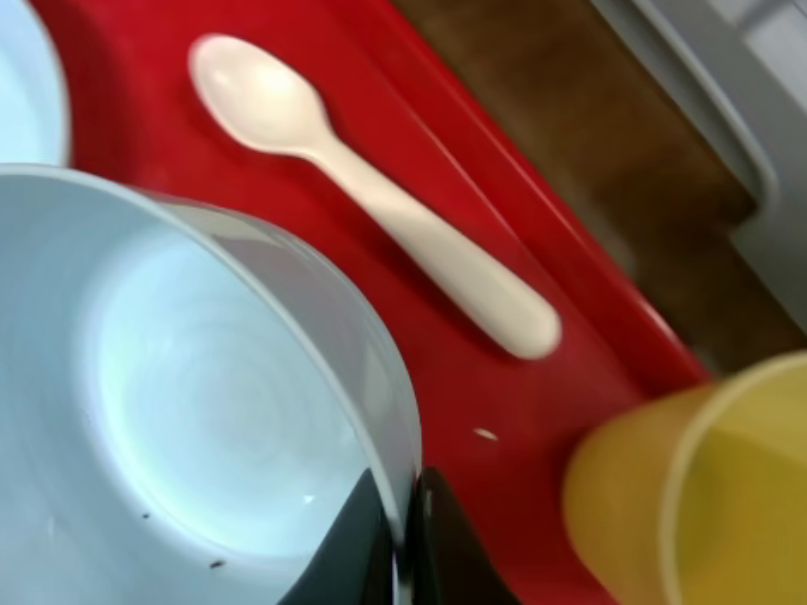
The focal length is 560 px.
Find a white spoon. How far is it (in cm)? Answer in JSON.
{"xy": [261, 100], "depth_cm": 19.4}
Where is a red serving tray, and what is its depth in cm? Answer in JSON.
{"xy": [151, 143], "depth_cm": 19.9}
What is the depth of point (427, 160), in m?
0.203
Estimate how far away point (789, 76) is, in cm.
15.6
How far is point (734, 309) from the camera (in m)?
0.199
